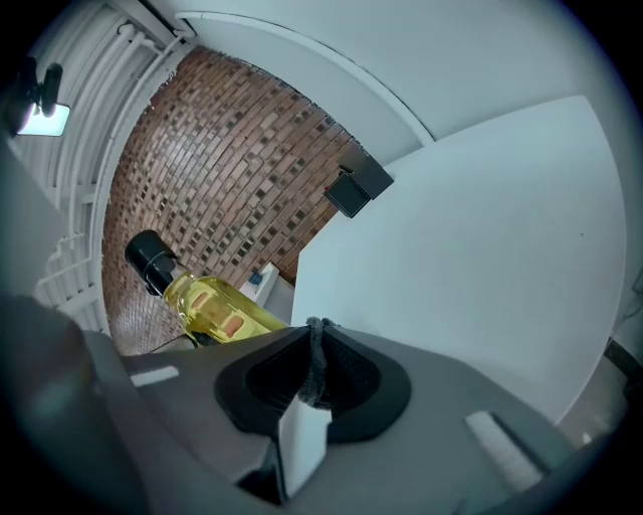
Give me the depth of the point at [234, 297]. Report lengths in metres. 0.098 m
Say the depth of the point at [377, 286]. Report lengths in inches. 7.0 in
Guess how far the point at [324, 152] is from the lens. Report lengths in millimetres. 700 mm
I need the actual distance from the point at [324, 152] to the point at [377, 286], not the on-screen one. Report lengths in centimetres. 76.6 cm
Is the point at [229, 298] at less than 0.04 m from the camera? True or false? false
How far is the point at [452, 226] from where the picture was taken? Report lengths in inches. 5.3 in
